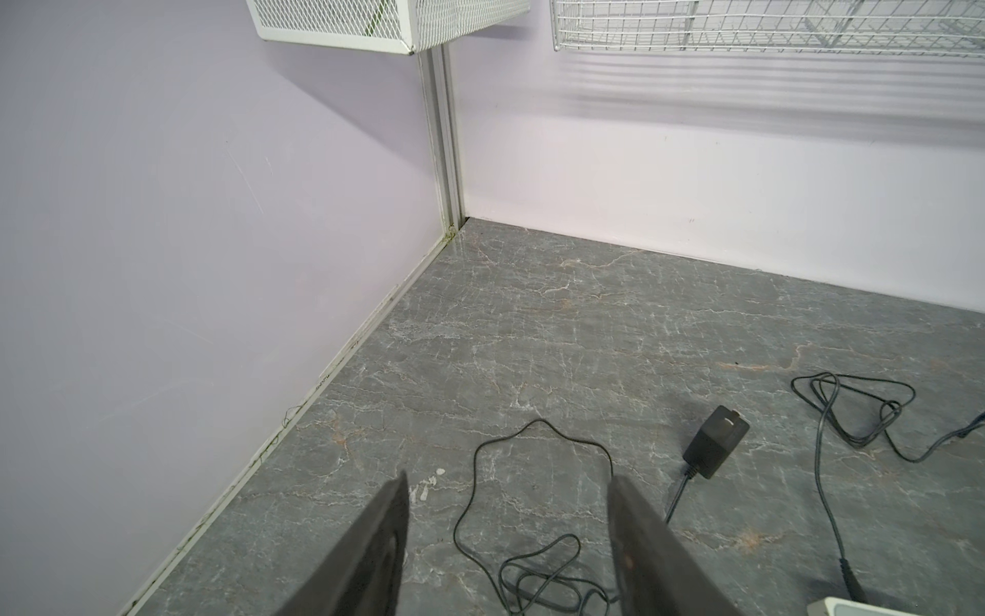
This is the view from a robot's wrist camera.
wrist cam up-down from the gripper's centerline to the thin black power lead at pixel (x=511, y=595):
down by 20.4 cm
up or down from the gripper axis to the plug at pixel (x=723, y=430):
down
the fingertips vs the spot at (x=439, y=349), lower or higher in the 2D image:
lower
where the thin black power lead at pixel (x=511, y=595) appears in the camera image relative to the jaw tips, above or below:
below
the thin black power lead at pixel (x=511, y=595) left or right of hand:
right
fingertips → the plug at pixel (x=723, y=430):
26.9 cm
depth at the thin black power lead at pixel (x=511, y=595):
25.3 cm
